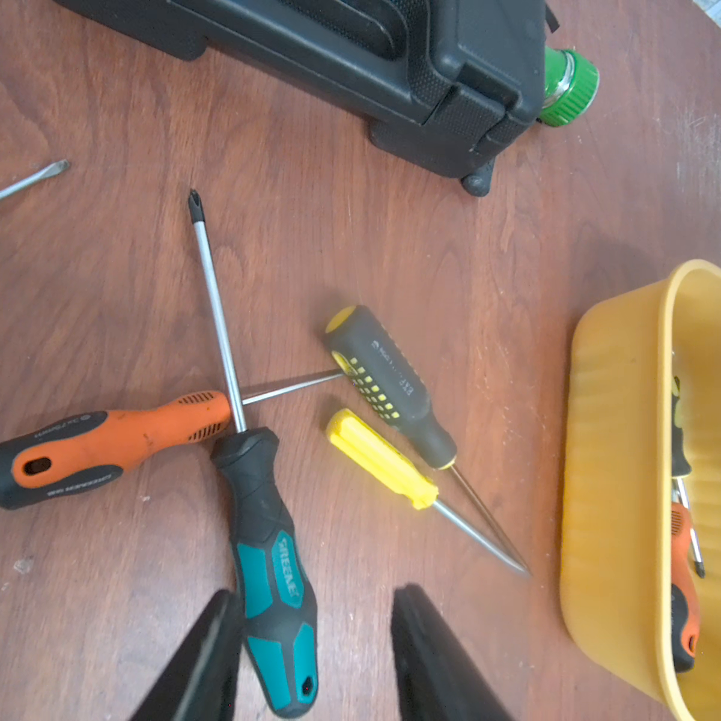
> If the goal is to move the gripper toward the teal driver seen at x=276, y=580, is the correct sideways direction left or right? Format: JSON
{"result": "left"}
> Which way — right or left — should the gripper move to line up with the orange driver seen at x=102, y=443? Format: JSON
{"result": "left"}
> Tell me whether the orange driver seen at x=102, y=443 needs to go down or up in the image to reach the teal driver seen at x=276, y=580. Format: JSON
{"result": "down"}
